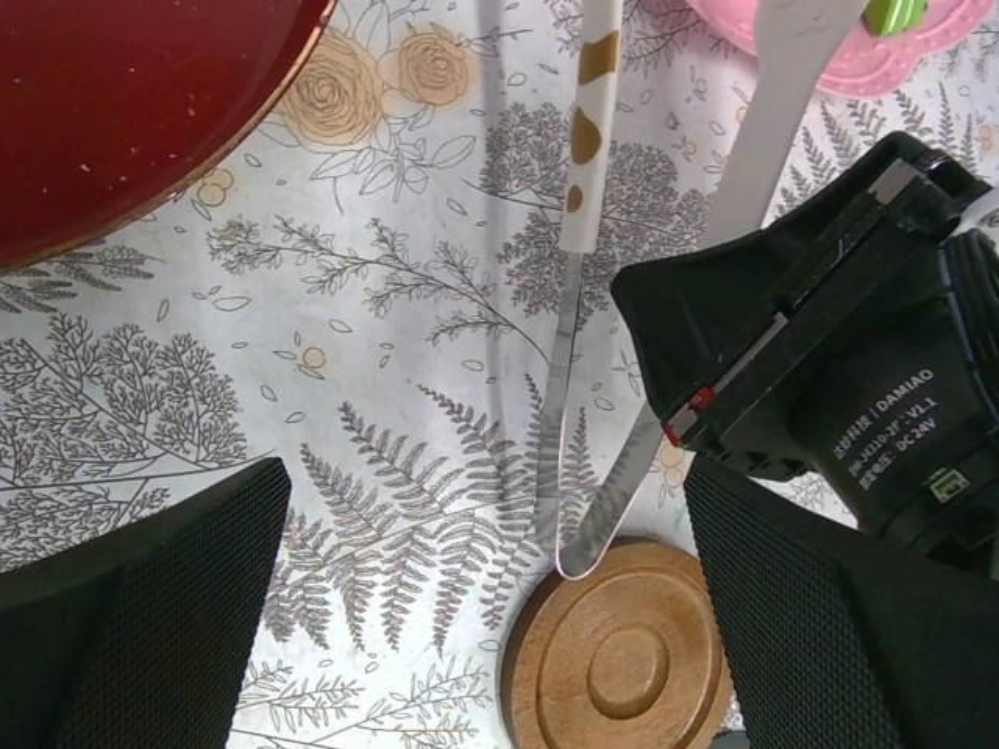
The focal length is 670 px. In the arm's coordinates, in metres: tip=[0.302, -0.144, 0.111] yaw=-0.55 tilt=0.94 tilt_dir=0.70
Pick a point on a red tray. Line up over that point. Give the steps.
Red tray: at (35, 113)
Spot straight below the gripper: (381, 433)
Gap right in the image ~ -0.106 m
Gap up in the image ~ 0.098 m
Image right, in the arm's axes = (cos(yaw), sin(yaw)) = (cos(-0.55), sin(-0.55)) = (0.853, -0.523)
Image up, in the arm's axes = (-sin(yaw), cos(yaw)) = (0.523, 0.853)
Move = gap right * image right + gap up * image up = -0.106 * (0.853, -0.523) + 0.098 * (0.523, 0.853) = (-0.039, 0.139) m
Goal = tip + move = (0.302, -0.144) + (-0.039, 0.139) = (0.263, -0.005) m
Length of the move = sqrt((-0.039)**2 + 0.139**2) = 0.144 m
Already lined up (within 0.02 m)? 0.144 >= 0.02, so no
